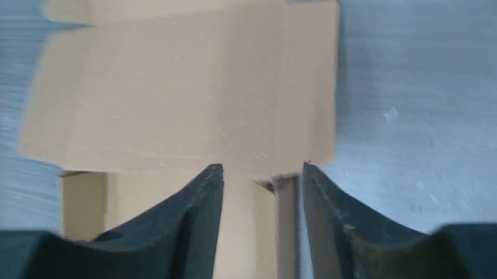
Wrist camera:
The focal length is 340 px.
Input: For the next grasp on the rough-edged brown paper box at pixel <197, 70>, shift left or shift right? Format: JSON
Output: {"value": "left"}
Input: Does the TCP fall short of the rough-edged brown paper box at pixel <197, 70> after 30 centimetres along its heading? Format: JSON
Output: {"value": false}
